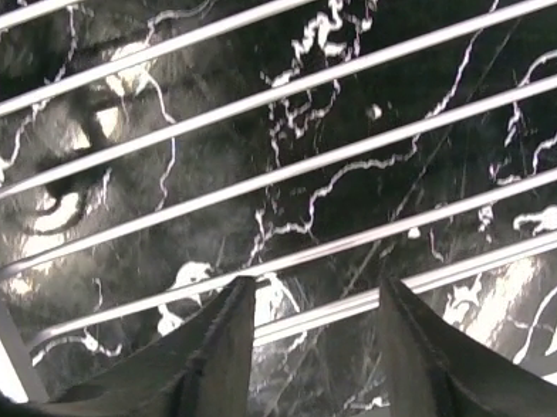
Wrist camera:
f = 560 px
point (436, 297) z-depth (cm) ... 22.3
depth of point (20, 146) (cm) ... 22.3
distance between point (233, 322) and point (20, 146) (cm) ... 15.2
point (114, 264) to point (334, 203) straight line (cm) ... 9.2
point (114, 264) depth (cm) ... 23.0
distance point (286, 274) to point (436, 297) (cm) ... 6.2
